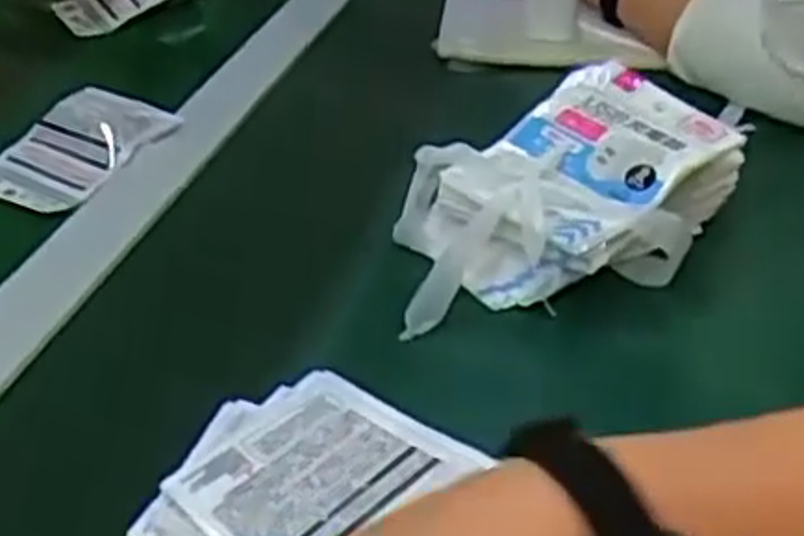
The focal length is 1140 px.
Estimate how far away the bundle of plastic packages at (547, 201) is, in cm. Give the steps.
Edge pixels: (394, 226), (744, 153)
Physical size ≈ 20.1 cm
Size in pixels = √((744 − 394)² + (226 − 153)²) = 358 px
Depth = focal length × physical size / size in pixels = 1140 × 20.1 / 358 = 64.0 cm
